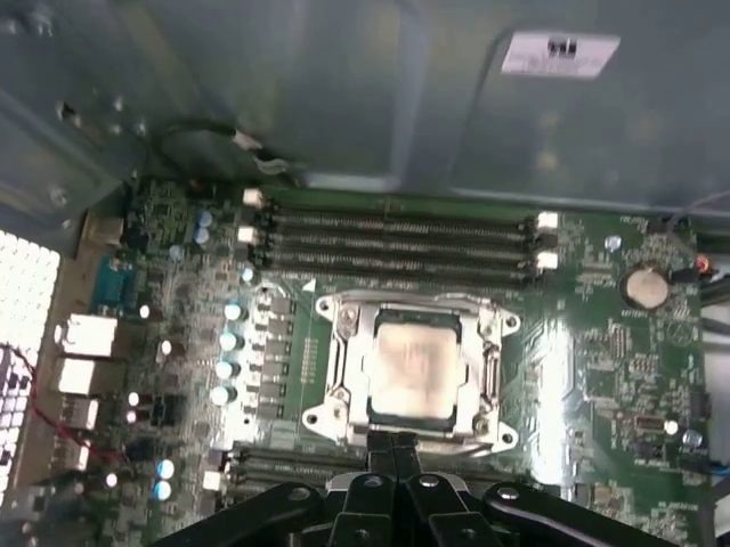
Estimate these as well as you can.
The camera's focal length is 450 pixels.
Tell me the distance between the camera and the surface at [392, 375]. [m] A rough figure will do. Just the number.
0.22

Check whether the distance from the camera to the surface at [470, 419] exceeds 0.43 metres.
No

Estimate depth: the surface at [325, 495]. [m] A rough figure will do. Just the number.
0.12

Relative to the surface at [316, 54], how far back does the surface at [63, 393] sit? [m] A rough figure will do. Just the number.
0.06

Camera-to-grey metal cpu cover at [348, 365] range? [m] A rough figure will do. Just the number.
0.22

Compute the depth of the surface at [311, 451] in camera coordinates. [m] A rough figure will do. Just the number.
0.22

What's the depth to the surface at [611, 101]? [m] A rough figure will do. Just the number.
0.15

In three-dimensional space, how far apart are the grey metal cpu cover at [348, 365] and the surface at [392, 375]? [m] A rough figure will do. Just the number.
0.02

